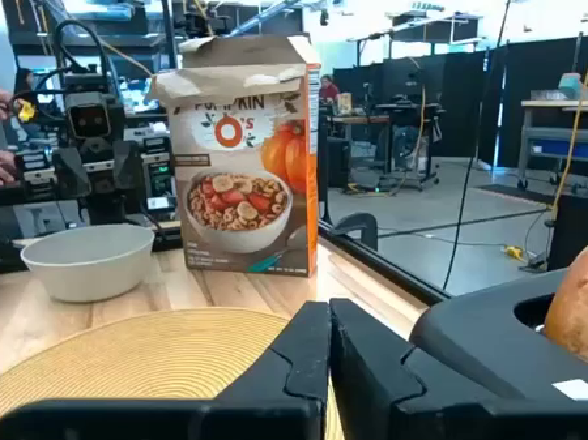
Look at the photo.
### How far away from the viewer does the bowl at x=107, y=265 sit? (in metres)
Around 0.526m

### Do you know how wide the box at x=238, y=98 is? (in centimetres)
Around 19.3cm

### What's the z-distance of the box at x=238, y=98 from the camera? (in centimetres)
Around 52.4cm

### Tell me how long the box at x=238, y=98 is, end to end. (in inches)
Around 12.9in

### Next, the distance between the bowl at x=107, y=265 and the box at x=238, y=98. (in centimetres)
Around 26.5cm

